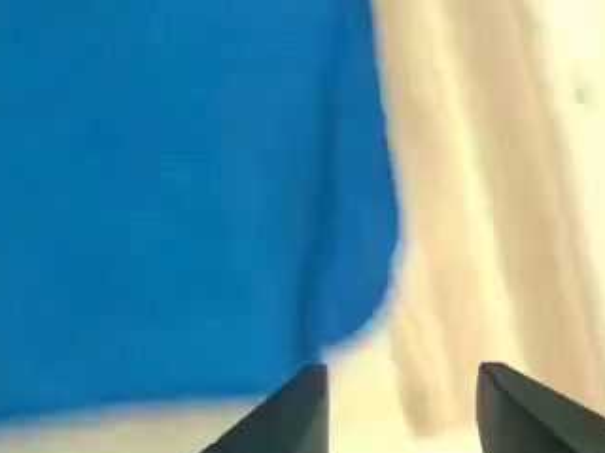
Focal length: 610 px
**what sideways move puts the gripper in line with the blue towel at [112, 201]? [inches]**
2.8in to the left, roughly.

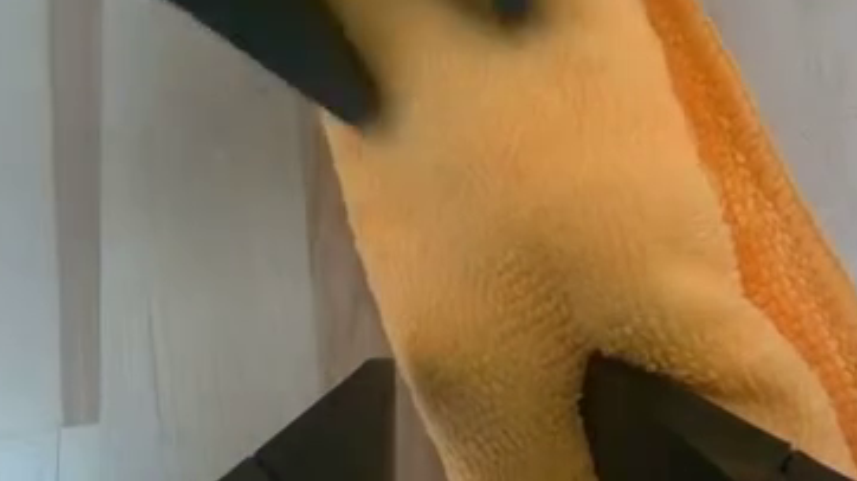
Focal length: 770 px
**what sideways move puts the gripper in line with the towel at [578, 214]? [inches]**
0.5in to the right, roughly.

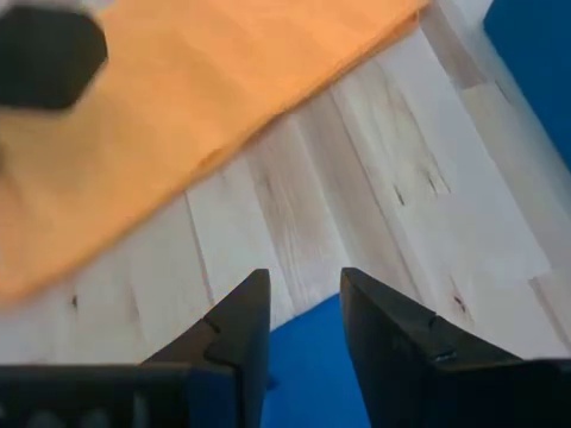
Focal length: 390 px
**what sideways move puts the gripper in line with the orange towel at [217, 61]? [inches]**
1.8in to the left, roughly.

